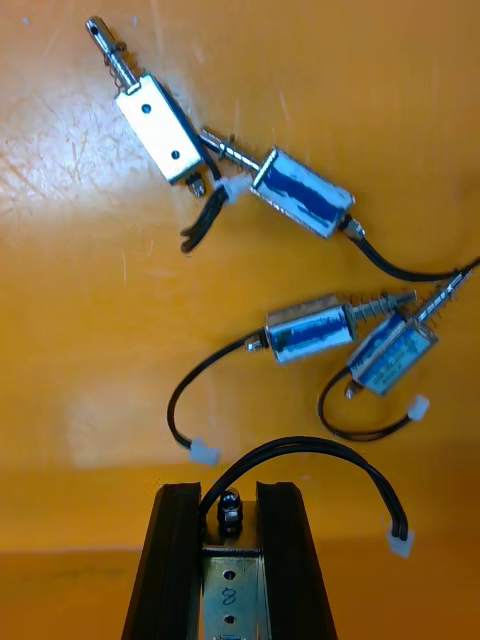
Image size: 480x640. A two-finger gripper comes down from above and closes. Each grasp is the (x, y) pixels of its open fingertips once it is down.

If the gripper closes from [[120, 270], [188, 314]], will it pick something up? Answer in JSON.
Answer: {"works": false, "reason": "misses"}

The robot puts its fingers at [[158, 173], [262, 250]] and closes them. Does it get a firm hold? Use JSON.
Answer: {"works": true}

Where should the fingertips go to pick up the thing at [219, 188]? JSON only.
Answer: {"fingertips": [[174, 188], [244, 241]]}

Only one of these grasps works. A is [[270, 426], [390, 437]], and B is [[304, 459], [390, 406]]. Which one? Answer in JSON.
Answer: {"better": "B", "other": "finger_hits_object"}

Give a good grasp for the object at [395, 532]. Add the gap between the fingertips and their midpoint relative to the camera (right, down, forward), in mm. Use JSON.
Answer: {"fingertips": [[335, 465], [390, 430]], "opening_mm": 27, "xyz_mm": [54, 57, 160]}

